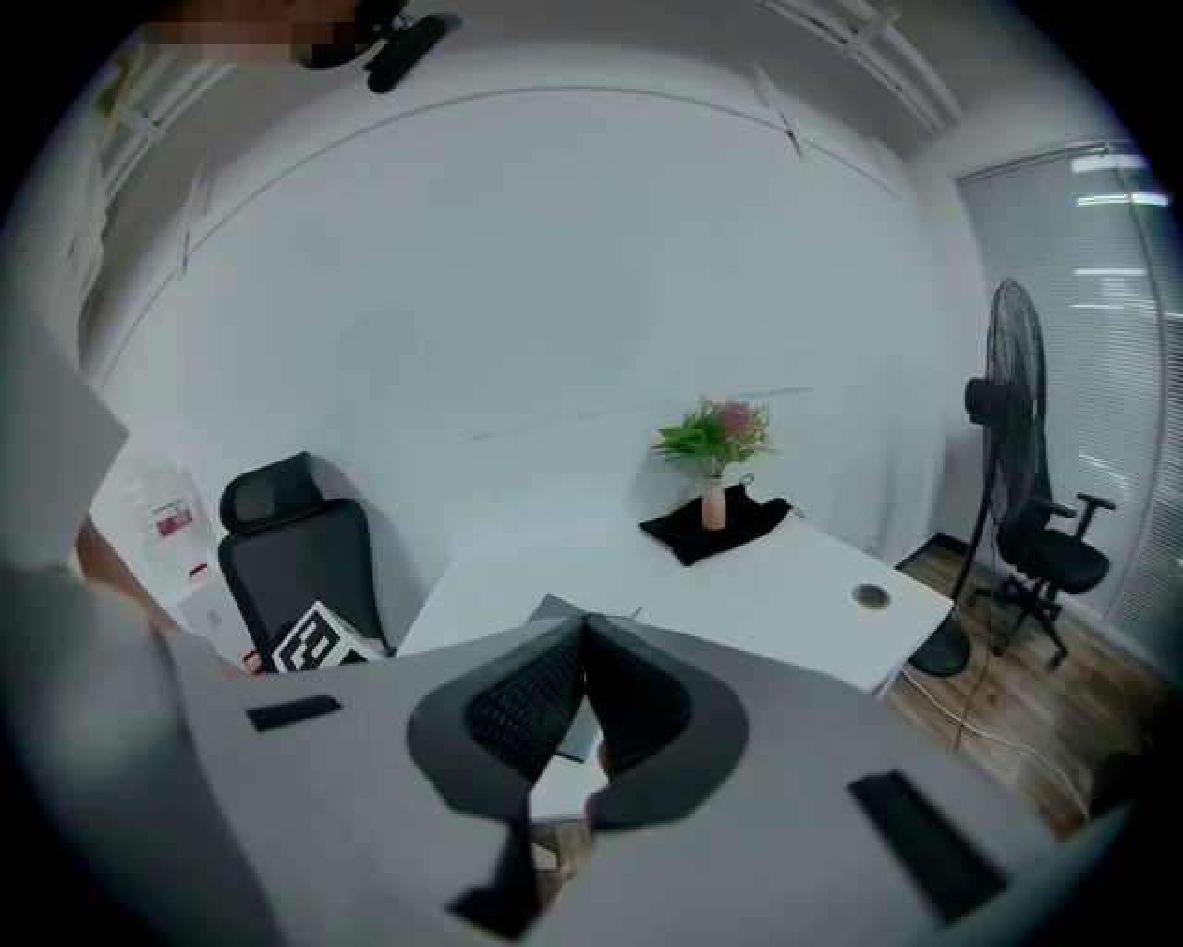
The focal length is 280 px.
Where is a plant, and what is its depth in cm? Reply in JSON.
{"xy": [716, 435], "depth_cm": 57.6}
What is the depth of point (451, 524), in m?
0.674
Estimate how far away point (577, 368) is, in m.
0.629
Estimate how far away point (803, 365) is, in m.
0.707
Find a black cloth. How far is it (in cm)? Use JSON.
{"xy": [749, 520], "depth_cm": 63.0}
